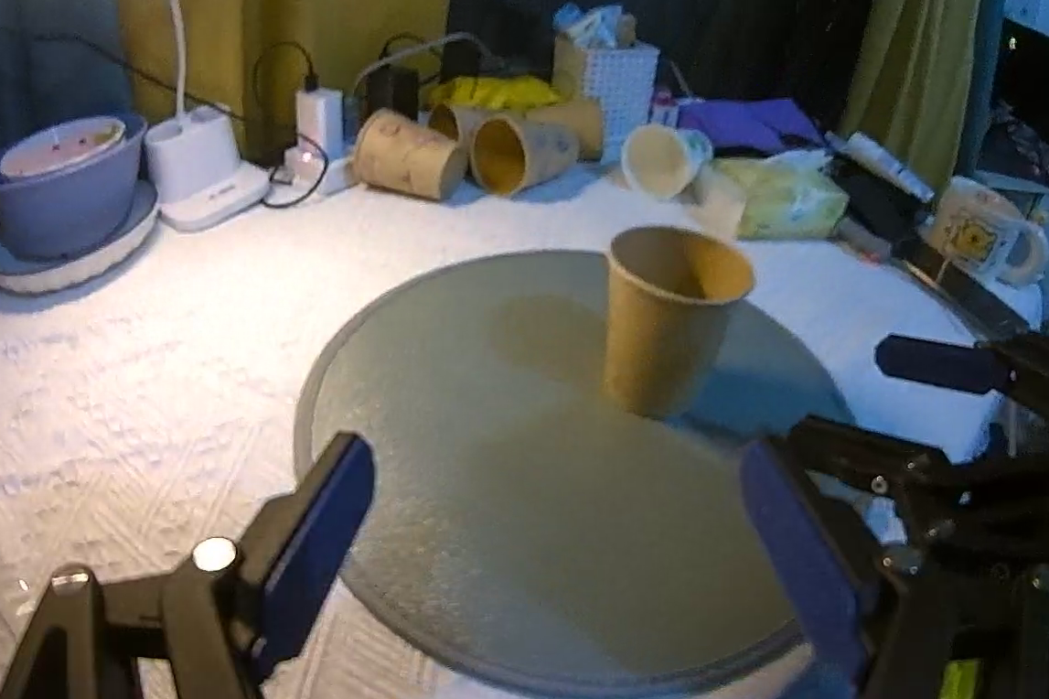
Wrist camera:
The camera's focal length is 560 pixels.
If the brown paper cup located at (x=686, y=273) and the desk lamp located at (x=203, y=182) swapped places, would the brown paper cup end up farther right in the picture?

no

If the wrist camera were aimed at the desk lamp, which way should it pan to aim at the brown paper cup, right or left?

right

